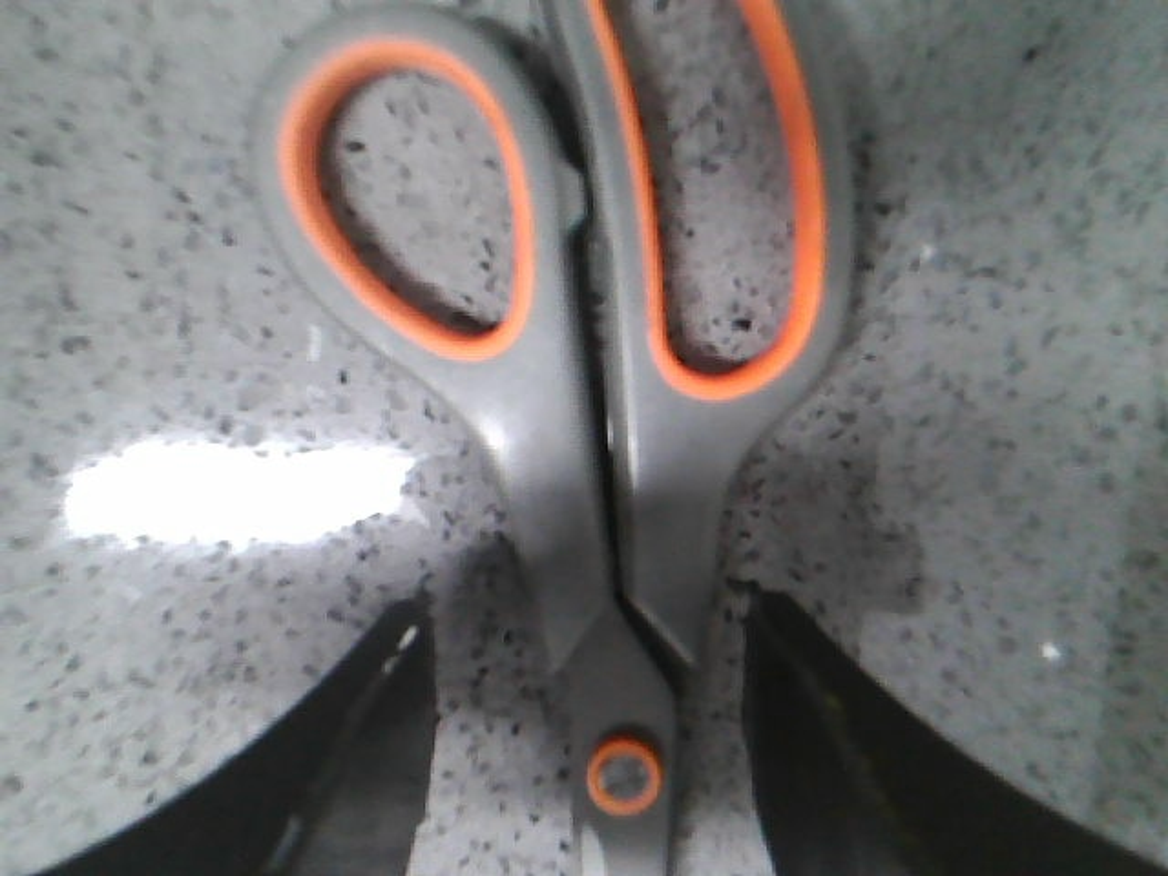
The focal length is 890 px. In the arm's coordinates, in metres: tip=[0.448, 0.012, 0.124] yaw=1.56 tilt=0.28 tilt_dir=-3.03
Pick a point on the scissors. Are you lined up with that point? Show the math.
Scissors: at (617, 557)
Going straight down, the gripper lands at: (598, 629)
Offset right in the image ~ 0.003 m
Offset up in the image ~ 0.009 m
Image right, in the arm's axes = (cos(yaw), sin(yaw)) = (cos(1.56), sin(1.56)) = (0.011, 1.000)
Image up, in the arm's axes = (-sin(yaw), cos(yaw)) = (-1.000, 0.011)
Move = offset right * image right + offset up * image up = 0.003 * (0.011, 1.000) + 0.009 * (-1.000, 0.011) = (-0.009, 0.003) m
Goal = tip + move = (0.448, 0.012) + (-0.009, 0.003) = (0.439, 0.015) m
Distance to move = sqrt((-0.009)**2 + 0.003**2) = 0.009 m
Lined up (within 0.02 m)? 0.009 < 0.02, so yes
